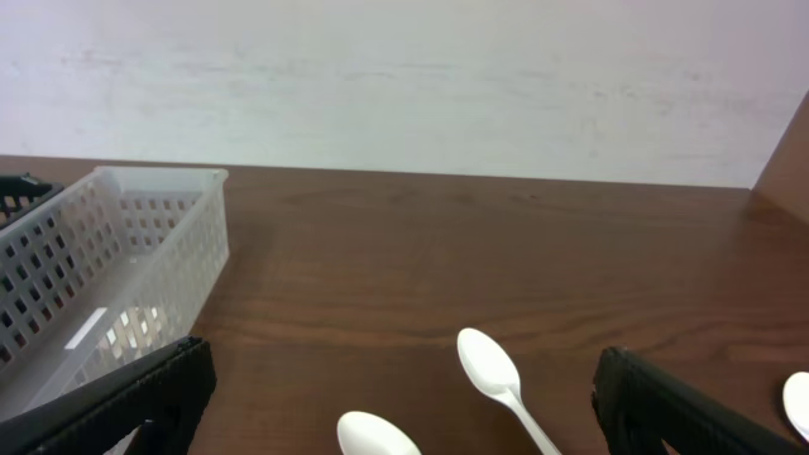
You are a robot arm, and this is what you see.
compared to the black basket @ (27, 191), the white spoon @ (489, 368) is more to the right in this shot.
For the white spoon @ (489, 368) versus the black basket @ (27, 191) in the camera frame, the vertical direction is down.
